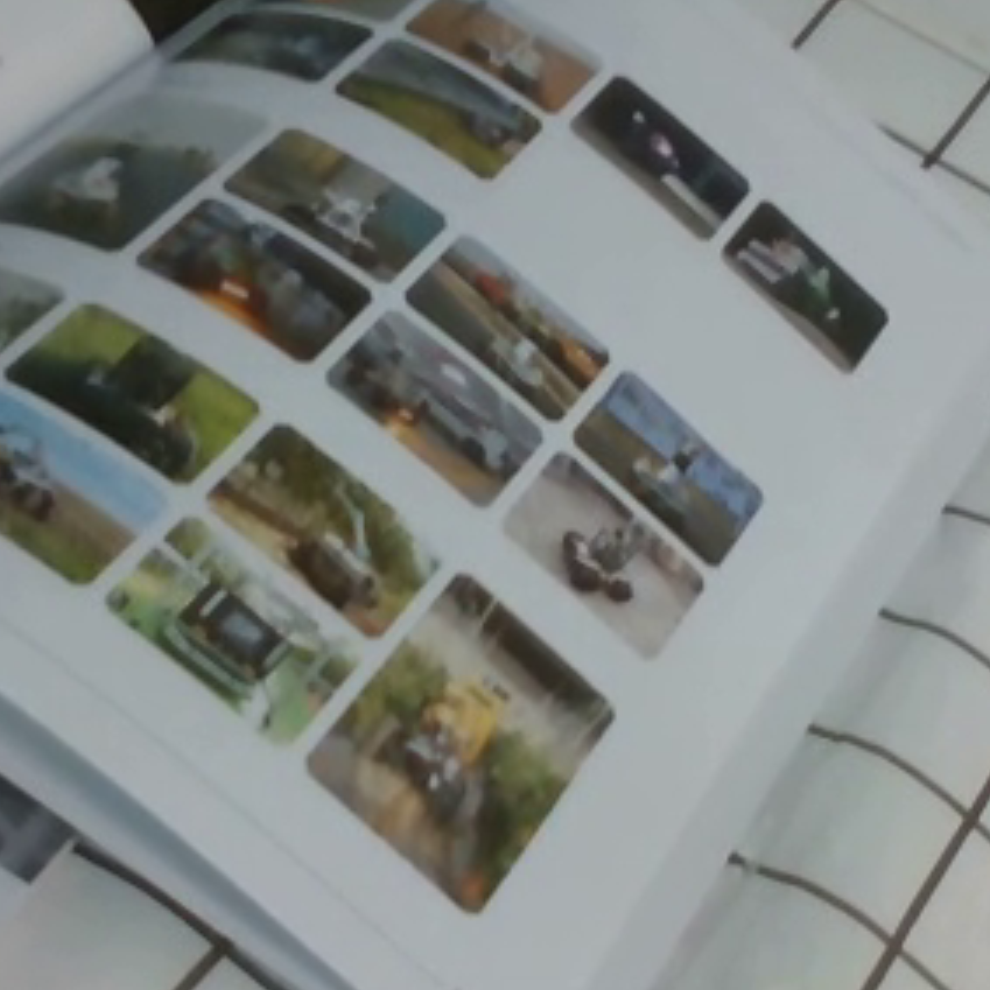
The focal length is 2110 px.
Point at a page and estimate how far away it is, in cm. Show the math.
Position in the image: (397, 446)
Edge pixels: (15, 165), (818, 690)
Size in pixels = √((818 - 15)² + (690 - 165)²) = 959 px
Actual size ≈ 19.5 cm
Distance from the camera = focal length · actual size / size in pixels = 2110 · 19.5 / 959 = 42.9 cm
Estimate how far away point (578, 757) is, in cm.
38.9
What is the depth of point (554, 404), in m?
0.43
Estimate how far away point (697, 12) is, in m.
0.52
